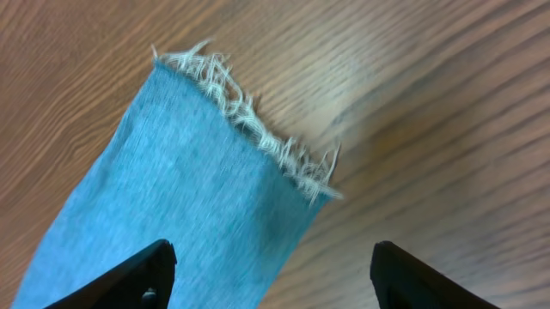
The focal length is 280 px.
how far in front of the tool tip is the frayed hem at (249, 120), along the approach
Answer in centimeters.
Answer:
approximately 9.3 cm
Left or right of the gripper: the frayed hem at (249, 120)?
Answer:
left
